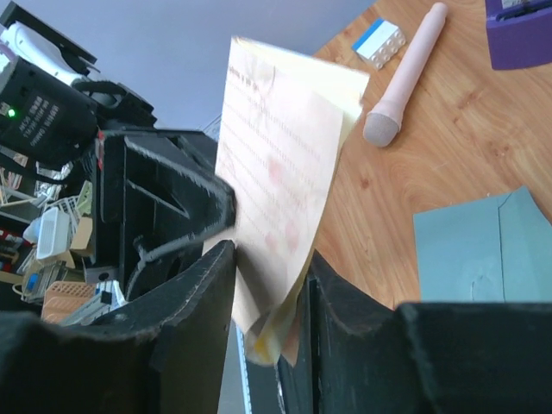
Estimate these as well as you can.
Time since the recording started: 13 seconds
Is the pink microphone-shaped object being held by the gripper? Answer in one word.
No
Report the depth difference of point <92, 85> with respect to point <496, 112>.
About -0.136 metres
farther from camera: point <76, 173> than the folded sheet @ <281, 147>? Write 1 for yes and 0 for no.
1
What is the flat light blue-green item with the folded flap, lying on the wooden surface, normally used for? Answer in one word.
Mailing
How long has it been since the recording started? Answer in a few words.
13 seconds
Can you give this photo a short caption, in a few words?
Gripper holding folded lined paper
